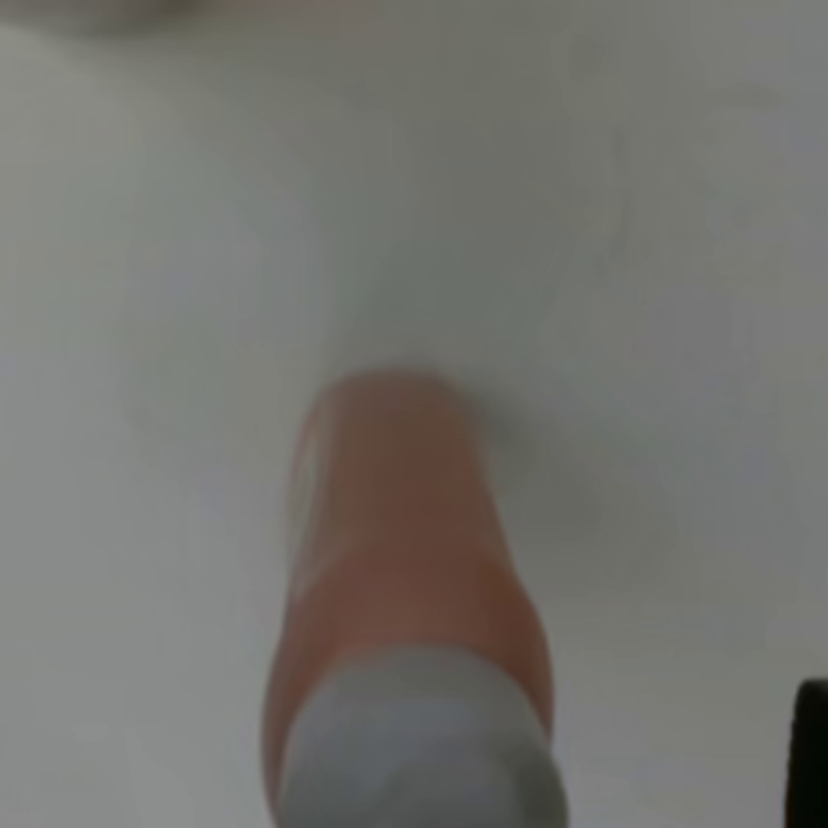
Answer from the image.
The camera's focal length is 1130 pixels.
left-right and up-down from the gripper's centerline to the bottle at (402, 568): 0.2 cm to the right, then 1.6 cm up.
